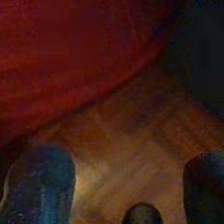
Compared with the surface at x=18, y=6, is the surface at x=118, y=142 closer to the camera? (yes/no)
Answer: No
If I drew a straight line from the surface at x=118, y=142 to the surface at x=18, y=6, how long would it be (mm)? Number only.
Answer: 332
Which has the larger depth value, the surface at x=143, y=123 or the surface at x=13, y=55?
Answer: surface at x=143, y=123
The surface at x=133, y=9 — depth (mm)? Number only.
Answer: 555
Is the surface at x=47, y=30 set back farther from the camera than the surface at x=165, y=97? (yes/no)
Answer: No
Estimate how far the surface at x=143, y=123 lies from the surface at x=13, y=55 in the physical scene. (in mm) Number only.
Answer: 293
